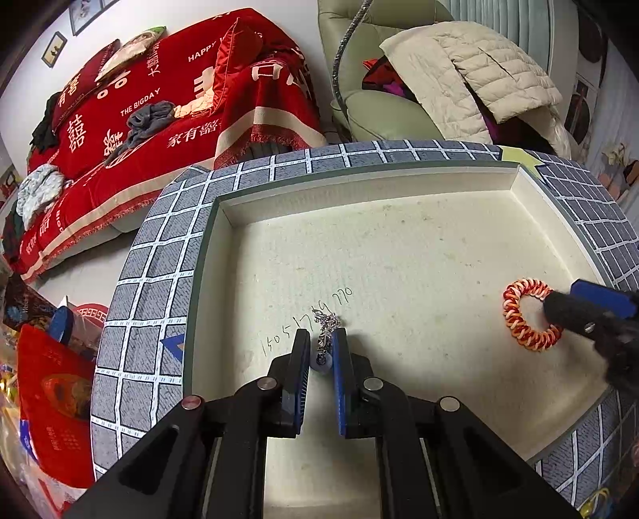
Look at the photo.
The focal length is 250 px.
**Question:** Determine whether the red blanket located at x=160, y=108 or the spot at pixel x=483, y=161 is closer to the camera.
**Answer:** The spot at pixel x=483, y=161.

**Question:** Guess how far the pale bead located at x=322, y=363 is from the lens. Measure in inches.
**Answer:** 4.8 in.

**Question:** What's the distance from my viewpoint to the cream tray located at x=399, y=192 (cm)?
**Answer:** 19.1 cm.

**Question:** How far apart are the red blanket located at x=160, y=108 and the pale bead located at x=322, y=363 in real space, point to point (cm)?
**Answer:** 132.1 cm.

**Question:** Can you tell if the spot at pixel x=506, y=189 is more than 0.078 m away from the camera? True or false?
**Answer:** True.

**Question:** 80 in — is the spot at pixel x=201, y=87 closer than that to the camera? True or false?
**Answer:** True.

